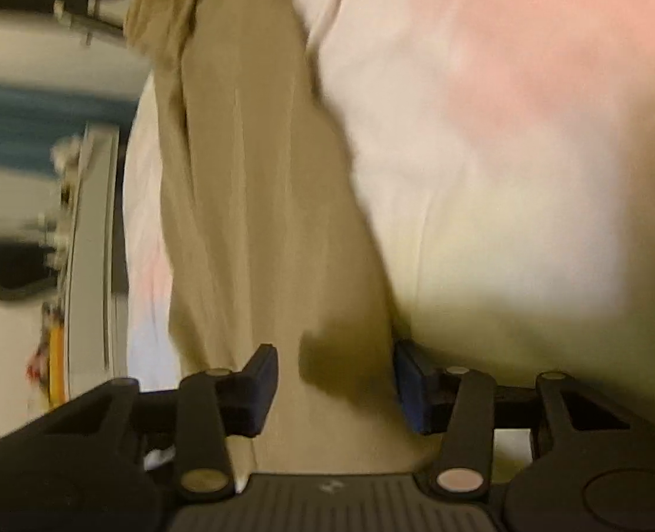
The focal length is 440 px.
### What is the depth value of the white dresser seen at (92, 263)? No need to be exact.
130 cm

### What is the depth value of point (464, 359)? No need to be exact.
13 cm

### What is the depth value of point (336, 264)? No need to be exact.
17 cm

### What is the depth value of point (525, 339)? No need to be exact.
12 cm

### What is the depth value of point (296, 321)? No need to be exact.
19 cm

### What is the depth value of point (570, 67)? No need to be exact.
10 cm

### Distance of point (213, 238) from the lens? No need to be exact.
26 cm

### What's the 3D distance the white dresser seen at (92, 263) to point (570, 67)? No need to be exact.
147 cm

